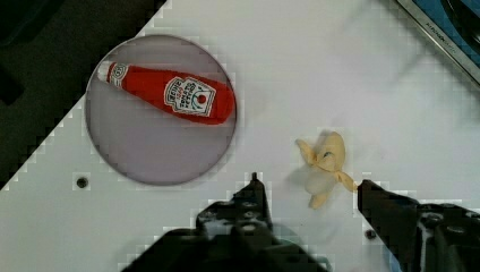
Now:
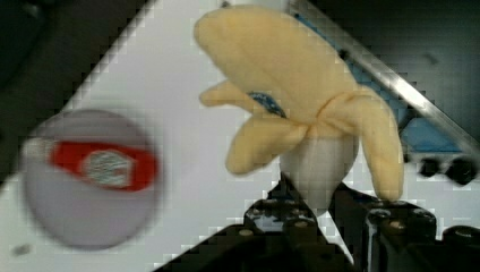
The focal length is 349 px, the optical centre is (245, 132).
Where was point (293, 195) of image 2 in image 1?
on the gripper
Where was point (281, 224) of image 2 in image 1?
on the gripper
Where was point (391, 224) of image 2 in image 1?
on the gripper
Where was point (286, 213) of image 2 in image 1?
on the gripper
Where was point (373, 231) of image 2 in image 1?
on the gripper
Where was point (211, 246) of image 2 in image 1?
on the gripper
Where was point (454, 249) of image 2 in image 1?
on the gripper
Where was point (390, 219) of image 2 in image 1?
on the gripper
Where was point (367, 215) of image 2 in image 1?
on the gripper
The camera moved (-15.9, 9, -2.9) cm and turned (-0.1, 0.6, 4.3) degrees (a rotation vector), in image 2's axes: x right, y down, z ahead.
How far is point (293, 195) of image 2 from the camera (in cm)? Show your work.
Same point in image 1: it moves with the camera, so can't triangulate
Estimated depth: about 14.3 cm
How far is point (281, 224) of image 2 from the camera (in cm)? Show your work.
Same point in image 1: it moves with the camera, so can't triangulate
Estimated depth: about 11.4 cm
